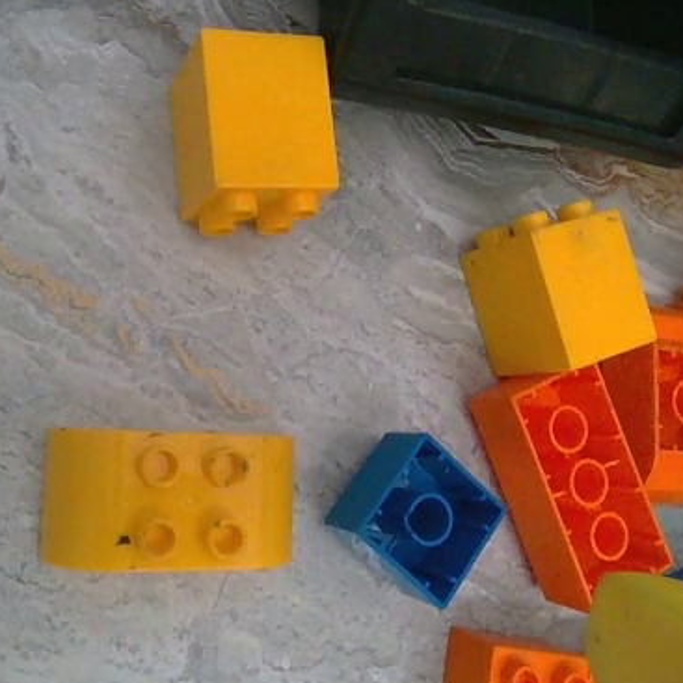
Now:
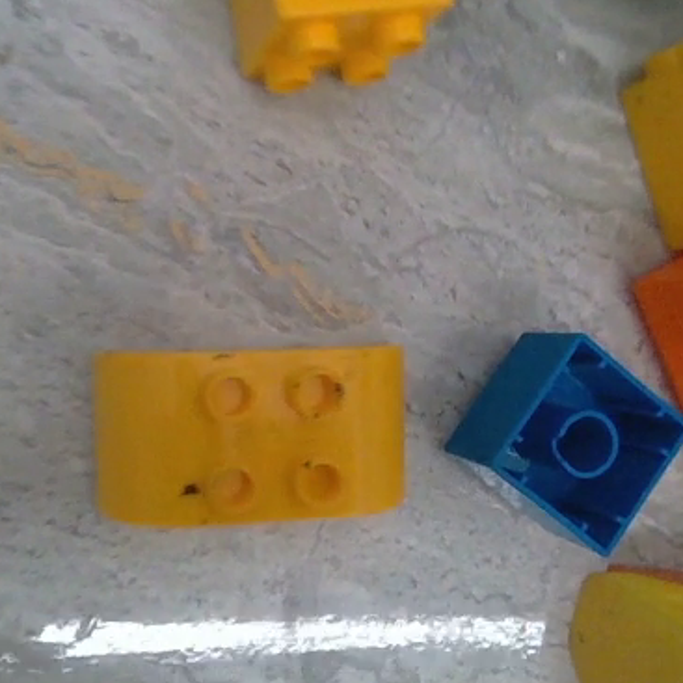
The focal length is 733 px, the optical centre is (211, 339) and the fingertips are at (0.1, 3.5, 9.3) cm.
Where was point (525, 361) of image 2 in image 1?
[386, 454]
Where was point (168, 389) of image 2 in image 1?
[110, 458]
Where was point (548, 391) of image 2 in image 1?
[401, 476]
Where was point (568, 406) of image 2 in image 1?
[417, 489]
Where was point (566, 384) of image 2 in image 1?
[415, 472]
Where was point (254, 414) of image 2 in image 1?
[178, 481]
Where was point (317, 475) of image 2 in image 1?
[225, 533]
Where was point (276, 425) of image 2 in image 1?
[195, 491]
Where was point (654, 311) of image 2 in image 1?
[482, 421]
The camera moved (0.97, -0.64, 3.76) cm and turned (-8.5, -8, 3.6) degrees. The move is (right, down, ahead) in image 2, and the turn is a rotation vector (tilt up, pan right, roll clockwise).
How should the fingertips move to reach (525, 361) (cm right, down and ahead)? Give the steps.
Same point in image 1: (386, 454)
Lens distortion: small
Without the rotation = (386, 454) rotated by (8.5, 8, -3.6) degrees = (500, 332)
Shift in y = 332 − 361 = -29 px
Pixels from centre = 332 − 339 = -7 px
Depth = (focal length × move down − pixels from centre × move ahead) / shift = (733 × (-0.64) − (-7) × 3.76) / (-29) = (-469.12 − (-26.32)) / (-29) = -442.8 / (-29) = 15.3 cm
Right of the camera = (x − centre x) × depth / focal length = (525 − 211) × 15.3 / 733 = 6.6 cm
Down from the camera = (y − centre y) × depth / focal length = (361 − 339) × 15.3 / 733 = 0.5 cm
Offset = (right, down, depth) − fingertips = (6.6, 0.5, 15.3) − (0.1, 3.5, 9.3) = (6.5, -3.0, 6.0) cm
Between the fingers? no
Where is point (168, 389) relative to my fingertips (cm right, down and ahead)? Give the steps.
Same point in image 1: (110, 458)
Lens distortion: small
Without the rotation = (110, 458) rotated by (8.5, 8, -3.6) degrees = (218, 350)
Shift in x = 218 − 168 = 50 px
Pixels from centre = 218 − 211 = 7 px
Depth = (focal length × move right − pixels from centre × move ahead) / shift = (733 × 0.97 − 7 × 3.76) / 50 = (711.01 − 26.32) / 50 = 684.69 / 50 = 13.7 cm
Right of the camera = (x − centre x) × depth / focal length = (168 − 211) × 13.7 / 733 = -0.8 cm
Down from the camera = (y − centre y) × depth / focal length = (389 − 339) × 13.7 / 733 = 0.9 cm
Offset = (right, down, depth) − fingertips = (-0.8, 0.9, 13.7) − (0.1, 3.5, 9.3) = (-0.9, -2.6, 4.4) cm
Between the fingers? no
